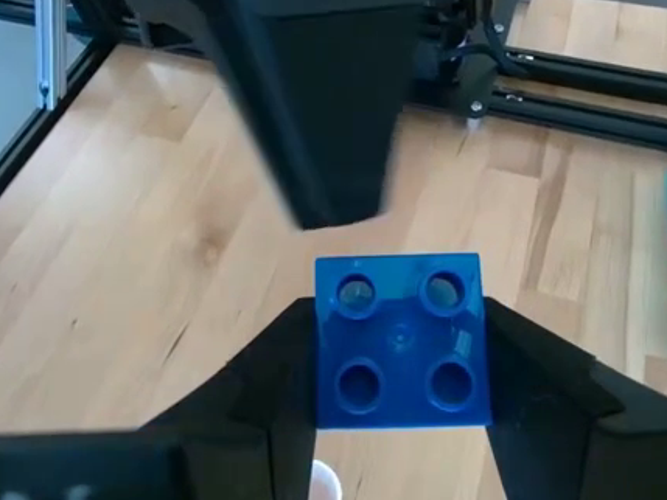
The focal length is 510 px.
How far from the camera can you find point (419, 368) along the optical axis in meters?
0.093

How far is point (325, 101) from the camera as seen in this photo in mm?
89

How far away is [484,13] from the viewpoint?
0.416m

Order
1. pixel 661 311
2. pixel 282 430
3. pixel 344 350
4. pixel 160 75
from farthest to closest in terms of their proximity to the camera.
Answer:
pixel 160 75, pixel 661 311, pixel 344 350, pixel 282 430

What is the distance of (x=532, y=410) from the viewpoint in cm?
7.5

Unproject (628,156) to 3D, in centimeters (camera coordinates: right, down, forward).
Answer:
(25.7, -8.2, 42.8)

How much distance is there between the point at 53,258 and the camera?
445 mm

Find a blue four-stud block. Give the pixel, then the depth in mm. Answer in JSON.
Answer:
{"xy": [400, 340], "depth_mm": 94}

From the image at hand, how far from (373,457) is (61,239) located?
324 mm

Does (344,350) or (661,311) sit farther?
(661,311)

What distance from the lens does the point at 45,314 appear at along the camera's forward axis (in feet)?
1.378

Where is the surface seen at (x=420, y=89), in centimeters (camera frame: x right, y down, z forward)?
(8.1, -14.9, 46.5)

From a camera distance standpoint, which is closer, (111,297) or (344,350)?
(344,350)

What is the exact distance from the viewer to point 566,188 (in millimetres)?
421

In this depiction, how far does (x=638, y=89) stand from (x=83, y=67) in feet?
1.832

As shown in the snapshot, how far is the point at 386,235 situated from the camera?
41.9 cm

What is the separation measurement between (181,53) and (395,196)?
29.7 centimetres

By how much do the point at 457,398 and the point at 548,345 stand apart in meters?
0.020
